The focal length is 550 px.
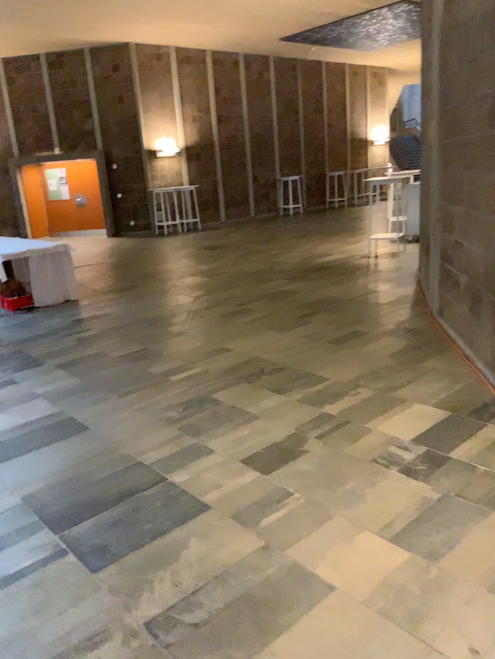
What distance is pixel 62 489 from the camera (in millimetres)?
2756

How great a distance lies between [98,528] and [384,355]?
261cm

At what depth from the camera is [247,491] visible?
103 inches

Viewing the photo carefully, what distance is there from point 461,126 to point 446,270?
1.14 meters

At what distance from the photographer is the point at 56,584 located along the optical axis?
2100mm

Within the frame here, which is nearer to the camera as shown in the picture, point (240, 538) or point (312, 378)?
point (240, 538)

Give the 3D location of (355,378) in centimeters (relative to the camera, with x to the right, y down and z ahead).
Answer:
(77, 40, 388)

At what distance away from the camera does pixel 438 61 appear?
441 cm

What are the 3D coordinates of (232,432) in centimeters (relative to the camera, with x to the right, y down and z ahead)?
(-8, 65, 322)

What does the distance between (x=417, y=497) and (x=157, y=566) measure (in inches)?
46.2

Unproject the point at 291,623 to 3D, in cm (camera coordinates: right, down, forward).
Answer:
(15, 101, 184)

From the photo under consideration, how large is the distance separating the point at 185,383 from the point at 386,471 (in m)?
1.75

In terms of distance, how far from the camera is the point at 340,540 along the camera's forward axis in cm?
222

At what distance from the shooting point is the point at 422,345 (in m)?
4.43

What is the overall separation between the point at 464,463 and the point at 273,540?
1078 mm

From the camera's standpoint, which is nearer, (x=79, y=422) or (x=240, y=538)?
(x=240, y=538)

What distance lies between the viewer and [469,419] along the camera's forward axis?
3139 mm

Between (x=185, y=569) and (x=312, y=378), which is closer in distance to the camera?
(x=185, y=569)

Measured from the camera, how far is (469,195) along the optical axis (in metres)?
3.75

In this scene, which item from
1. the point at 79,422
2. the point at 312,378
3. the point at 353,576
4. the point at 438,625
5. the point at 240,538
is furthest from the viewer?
the point at 312,378

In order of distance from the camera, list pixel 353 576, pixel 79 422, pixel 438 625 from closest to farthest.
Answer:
pixel 438 625, pixel 353 576, pixel 79 422

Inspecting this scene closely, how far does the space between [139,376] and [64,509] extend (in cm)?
171

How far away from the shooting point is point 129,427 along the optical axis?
3.38 metres
